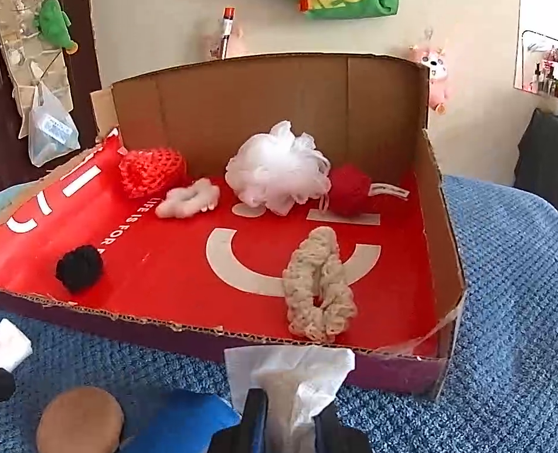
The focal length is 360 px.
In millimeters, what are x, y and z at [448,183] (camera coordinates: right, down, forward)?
(197, -59, 391)

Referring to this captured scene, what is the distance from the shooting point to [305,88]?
34.5 centimetres

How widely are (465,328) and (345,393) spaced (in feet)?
0.30

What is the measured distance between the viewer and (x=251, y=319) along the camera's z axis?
0.21m

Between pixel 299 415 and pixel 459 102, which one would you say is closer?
pixel 299 415

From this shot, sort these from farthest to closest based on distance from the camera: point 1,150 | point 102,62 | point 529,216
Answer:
point 102,62 → point 1,150 → point 529,216

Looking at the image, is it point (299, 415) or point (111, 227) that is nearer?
point (299, 415)

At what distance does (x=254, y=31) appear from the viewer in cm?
122.3

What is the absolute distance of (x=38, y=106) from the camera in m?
1.07

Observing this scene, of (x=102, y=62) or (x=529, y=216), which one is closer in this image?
(x=529, y=216)

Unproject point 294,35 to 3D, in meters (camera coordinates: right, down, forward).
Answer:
(0.051, -0.717, 1.202)

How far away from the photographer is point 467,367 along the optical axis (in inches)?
6.60

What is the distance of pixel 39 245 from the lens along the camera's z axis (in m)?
0.29

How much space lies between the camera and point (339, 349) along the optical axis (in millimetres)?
114

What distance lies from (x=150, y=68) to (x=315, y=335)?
5.140ft

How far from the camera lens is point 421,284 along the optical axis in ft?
0.67

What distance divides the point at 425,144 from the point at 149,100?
0.31 meters

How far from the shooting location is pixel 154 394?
17.0 cm

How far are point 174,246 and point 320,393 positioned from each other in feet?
0.70

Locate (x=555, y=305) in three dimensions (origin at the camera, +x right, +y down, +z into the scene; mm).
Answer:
(205, 46, 204)

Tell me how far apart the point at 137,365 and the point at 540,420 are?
0.755 feet

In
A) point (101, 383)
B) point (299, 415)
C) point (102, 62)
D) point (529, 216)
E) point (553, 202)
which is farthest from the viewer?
point (102, 62)

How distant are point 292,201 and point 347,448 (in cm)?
25.4
